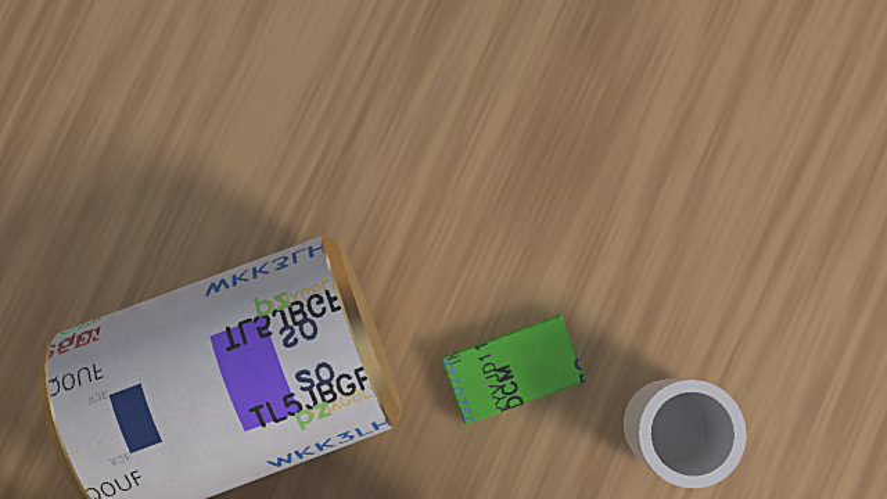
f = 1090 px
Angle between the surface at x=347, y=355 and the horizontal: 13 deg
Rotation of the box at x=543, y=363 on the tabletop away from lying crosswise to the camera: 20 deg
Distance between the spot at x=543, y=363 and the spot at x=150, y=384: 0.15 m
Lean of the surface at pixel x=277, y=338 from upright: 82 deg
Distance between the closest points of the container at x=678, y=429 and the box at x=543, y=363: 0.02 m
